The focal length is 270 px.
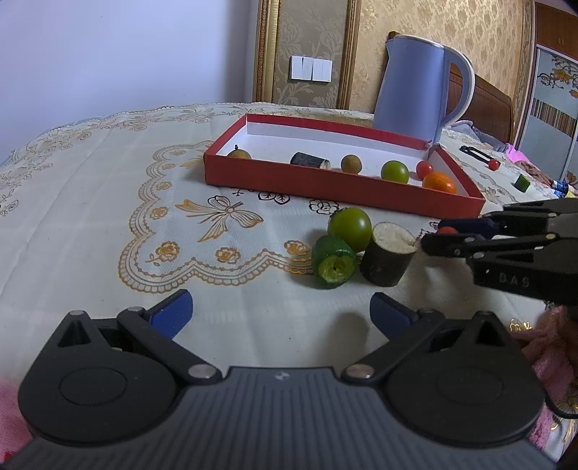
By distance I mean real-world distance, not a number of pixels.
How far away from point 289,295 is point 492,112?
223.0 cm

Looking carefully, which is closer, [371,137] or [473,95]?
[371,137]

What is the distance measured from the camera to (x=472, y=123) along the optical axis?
126.9 centimetres

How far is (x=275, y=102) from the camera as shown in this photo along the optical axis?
2.892ft

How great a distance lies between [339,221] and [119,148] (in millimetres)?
354

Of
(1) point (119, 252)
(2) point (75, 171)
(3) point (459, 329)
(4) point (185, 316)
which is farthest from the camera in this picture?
(2) point (75, 171)

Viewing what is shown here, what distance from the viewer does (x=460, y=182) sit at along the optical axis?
30.0 centimetres

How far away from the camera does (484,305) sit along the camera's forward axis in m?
0.162

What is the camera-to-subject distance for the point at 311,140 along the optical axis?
403 millimetres

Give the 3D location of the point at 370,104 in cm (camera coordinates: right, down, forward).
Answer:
(40.0, -56.2, 108.5)

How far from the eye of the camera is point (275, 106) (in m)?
0.638

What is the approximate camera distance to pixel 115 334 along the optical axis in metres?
0.080

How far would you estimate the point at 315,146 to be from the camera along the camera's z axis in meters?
0.383

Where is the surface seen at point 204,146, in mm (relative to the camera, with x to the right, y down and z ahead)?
(-111, -118, 361)

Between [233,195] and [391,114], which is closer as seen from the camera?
[233,195]

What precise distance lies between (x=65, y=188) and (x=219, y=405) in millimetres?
334

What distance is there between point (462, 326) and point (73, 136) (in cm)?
64.4

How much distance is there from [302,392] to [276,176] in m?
0.217

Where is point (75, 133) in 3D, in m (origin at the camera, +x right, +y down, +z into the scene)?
(-0.444, -0.205, 0.424)

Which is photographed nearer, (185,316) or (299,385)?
(299,385)

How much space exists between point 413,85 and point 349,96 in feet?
2.012

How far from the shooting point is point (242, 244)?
199 millimetres

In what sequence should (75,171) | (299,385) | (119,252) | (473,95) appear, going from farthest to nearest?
(473,95) → (75,171) → (119,252) → (299,385)
